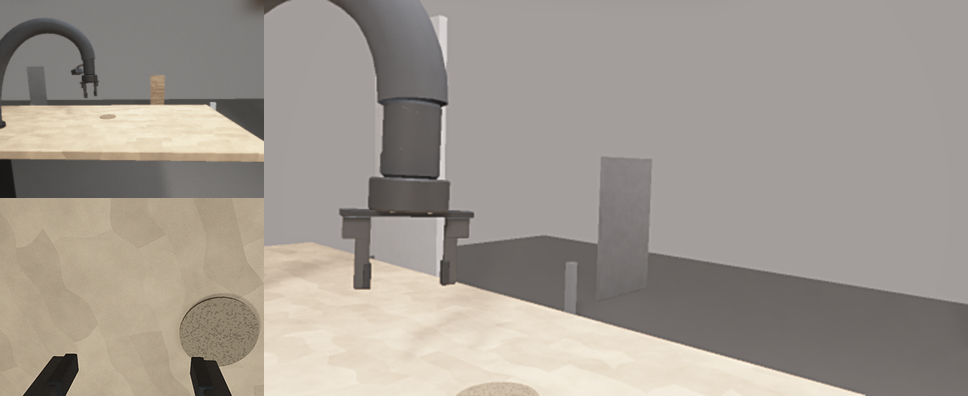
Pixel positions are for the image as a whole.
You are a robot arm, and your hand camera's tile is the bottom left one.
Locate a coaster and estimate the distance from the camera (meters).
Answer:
[219,330], 0.233 meters

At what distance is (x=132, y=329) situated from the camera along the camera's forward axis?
25.1 cm

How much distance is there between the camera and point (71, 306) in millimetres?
251

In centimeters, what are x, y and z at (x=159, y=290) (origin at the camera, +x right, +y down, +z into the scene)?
(2.9, -0.7, 23.1)

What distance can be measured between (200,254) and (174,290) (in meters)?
0.045

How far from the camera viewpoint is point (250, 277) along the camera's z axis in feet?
0.701

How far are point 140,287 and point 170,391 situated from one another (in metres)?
0.140

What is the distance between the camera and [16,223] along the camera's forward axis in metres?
0.226

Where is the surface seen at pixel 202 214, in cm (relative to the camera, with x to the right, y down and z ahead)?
(6.6, -7.7, 20.0)

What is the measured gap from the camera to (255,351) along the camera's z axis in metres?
0.241

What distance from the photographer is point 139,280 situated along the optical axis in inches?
9.05

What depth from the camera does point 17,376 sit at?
11.66 inches

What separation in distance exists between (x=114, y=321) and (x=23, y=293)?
0.343ft

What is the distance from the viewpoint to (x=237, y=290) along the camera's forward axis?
0.721 feet
